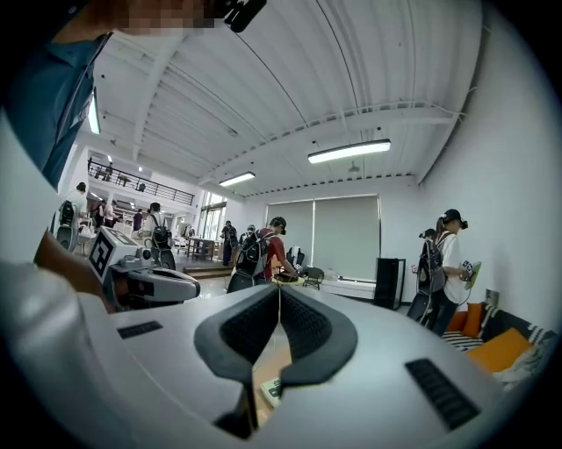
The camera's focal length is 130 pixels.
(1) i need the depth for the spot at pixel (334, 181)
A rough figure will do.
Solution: Around 126 inches.
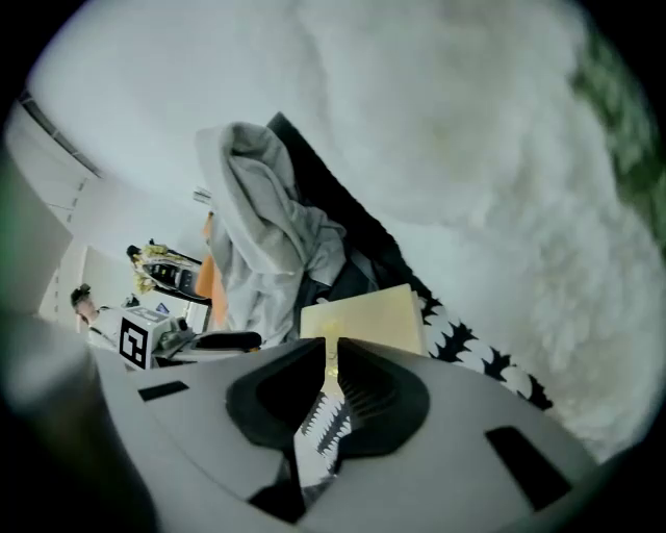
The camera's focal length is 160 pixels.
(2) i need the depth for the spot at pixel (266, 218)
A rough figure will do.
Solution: Around 9 inches.
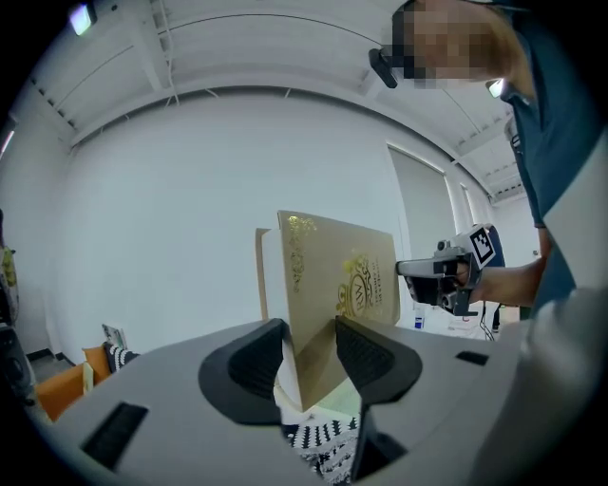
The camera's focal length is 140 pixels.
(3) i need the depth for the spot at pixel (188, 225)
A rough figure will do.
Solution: Around 26 inches.
